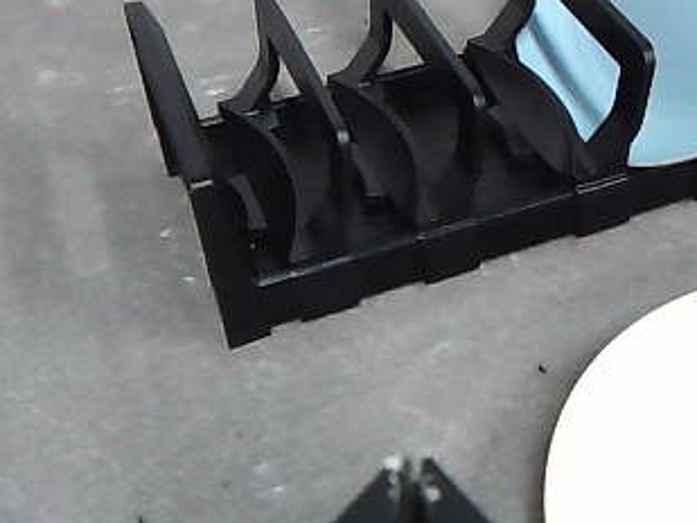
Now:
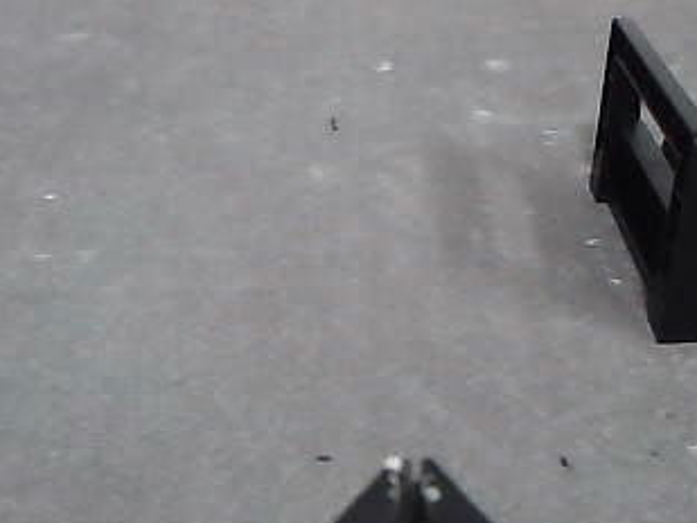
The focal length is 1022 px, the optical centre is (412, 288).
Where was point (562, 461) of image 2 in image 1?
[138, 520]
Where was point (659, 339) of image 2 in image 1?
[231, 343]
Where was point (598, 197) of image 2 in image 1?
[169, 172]
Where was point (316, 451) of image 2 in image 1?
out of view
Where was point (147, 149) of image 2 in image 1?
out of view
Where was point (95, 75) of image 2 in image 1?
out of view
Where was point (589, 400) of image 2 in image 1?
[164, 438]
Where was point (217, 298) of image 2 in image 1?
out of view
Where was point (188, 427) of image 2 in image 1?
out of view
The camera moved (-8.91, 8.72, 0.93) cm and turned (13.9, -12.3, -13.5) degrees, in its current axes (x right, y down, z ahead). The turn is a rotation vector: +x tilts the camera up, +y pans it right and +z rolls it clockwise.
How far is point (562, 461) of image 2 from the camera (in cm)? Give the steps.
Match in image 1: (138, 520)
Lens distortion: small
With the camera's turn undone = (138, 520) rotated by (-13.9, 12.3, 13.5) degrees = (272, 734)
Parallax in x = 272 − 562 = -290 px
Pixels from centre = 272 − 412 = -140 px
Depth = (focal length × move right − pixels from centre × move ahead) ÷ parallax = (1022 × (-8.91) − (-140) × 0.93) ÷ (-290) = (-9106.02 − (-130.2)) ÷ (-290) = -8975.82 ÷ (-290) = 31.0 cm
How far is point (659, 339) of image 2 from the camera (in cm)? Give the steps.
Match in image 1: (231, 343)
Lens distortion: small
With the camera's turn undone = (231, 343) rotated by (-13.9, 12.3, 13.5) degrees = (411, 576)
Parallax in x = 411 − 659 = -248 px
Pixels from centre = 411 − 412 = -1 px
Depth = (focal length × move right − pixels from centre × move ahead) ÷ parallax = (1022 × (-8.91) − (-1) × 0.93) ÷ (-248) = (-9106.02 − (-0.93)) ÷ (-248) = -9105.09 ÷ (-248) = 36.7 cm
